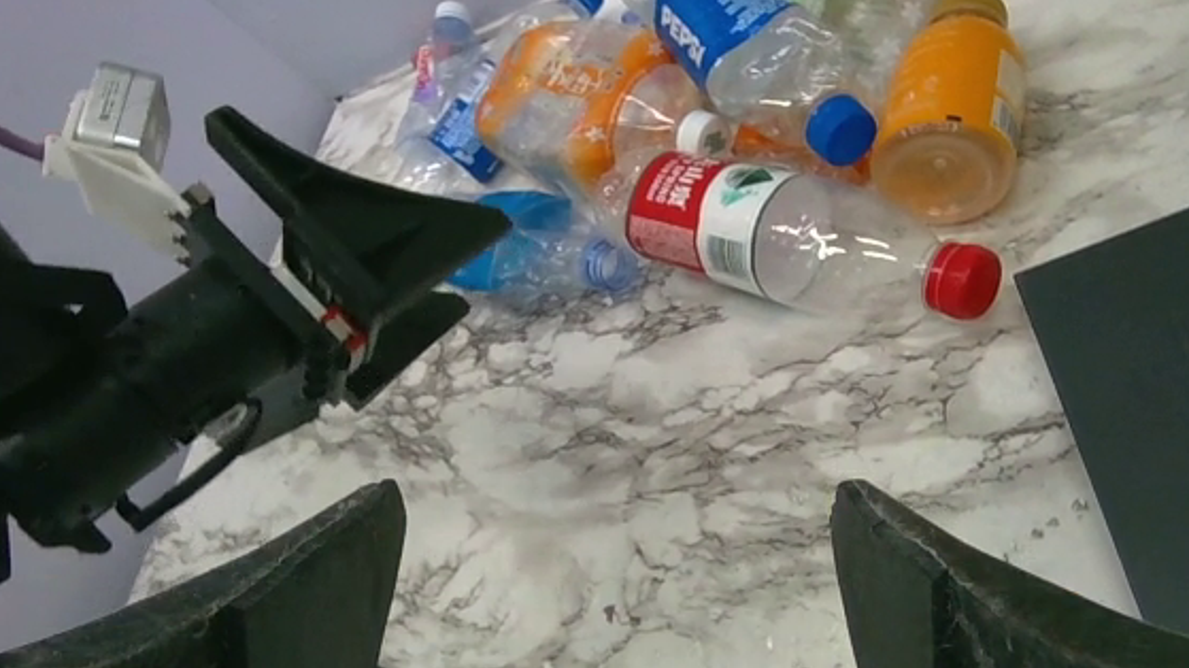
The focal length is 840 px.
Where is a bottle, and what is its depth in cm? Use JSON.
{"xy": [945, 158], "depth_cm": 37.0}
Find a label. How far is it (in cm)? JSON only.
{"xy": [713, 5], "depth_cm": 45.2}
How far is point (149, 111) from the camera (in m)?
0.328
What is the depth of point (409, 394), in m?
0.603
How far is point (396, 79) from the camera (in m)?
0.846
